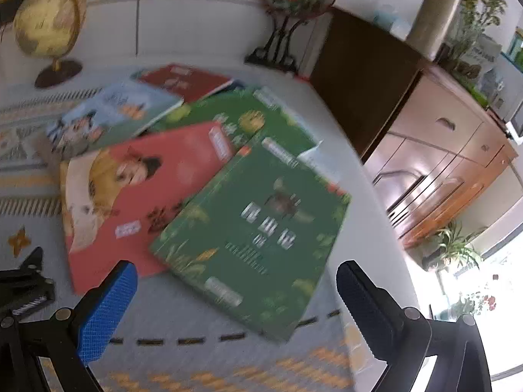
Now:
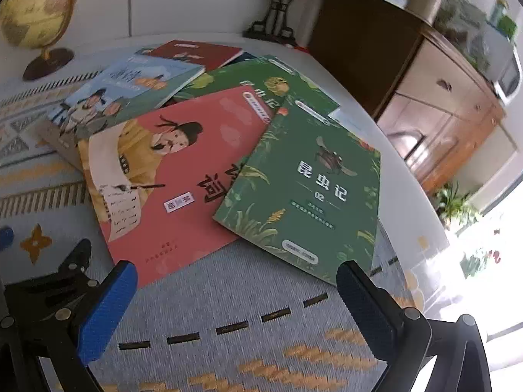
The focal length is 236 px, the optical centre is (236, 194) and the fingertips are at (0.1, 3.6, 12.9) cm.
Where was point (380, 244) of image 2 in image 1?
[321, 294]
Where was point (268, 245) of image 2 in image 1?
[192, 281]
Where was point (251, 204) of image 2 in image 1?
[185, 241]
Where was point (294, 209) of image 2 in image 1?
[226, 251]
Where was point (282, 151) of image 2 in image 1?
[231, 192]
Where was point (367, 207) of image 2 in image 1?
[315, 256]
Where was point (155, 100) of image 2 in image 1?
[130, 130]
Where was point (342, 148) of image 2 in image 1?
[304, 191]
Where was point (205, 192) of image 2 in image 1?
[150, 224]
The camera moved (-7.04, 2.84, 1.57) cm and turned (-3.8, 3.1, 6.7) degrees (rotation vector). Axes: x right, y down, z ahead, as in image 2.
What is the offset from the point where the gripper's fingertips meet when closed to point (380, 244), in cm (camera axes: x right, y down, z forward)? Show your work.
Same point in image 1: (321, 294)
Lens distortion: too large to triangulate
Estimated depth ≈ 23.2 cm
Right of the camera ≈ 16.7 cm
Down from the camera ≈ 5.7 cm
From the fingertips = (right, down, depth) - fingertips = (16.7, 5.7, 23.2) - (0.1, 3.6, 12.9) = (16.6, 2.1, 10.3) cm
Would the fingertips close on that exact spot? no
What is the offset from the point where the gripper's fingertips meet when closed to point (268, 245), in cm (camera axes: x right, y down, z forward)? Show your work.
Same point in image 1: (192, 281)
Lens distortion: small
With the camera's turn undone = (192, 281) rotated by (3.8, -3.1, -6.7) degrees = (189, 270)
Disparity in x = 189 - 268 = -79 px
Pixels from centre = 189 - 236 = -47 px
Depth = (focal length · move right - pixels from centre · move ahead) / disparity = (236 · (-7.04) - (-47) · 1.57) / (-79) = (-1661.44 - (-73.79)) / (-79) = -1587.65 / (-79) = 20.1 cm
Right of the camera ≈ 2.9 cm
Down from the camera ≈ 4.5 cm
From the fingertips = (right, down, depth) - fingertips = (2.9, 4.5, 20.1) - (0.1, 3.6, 12.9) = (2.8, 0.9, 7.2) cm
Would the fingertips close on that exact spot? no
